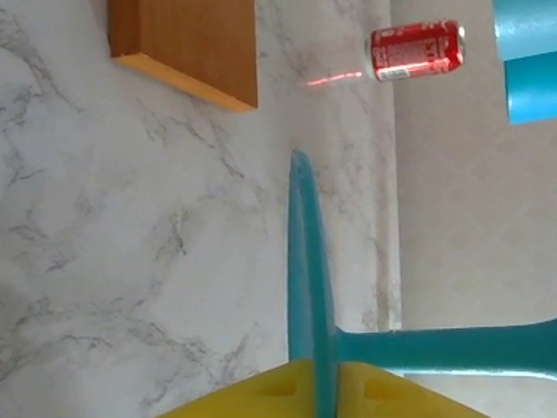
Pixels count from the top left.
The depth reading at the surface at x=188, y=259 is 333 mm.
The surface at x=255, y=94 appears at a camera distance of 380 mm.
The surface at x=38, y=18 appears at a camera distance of 248 mm.
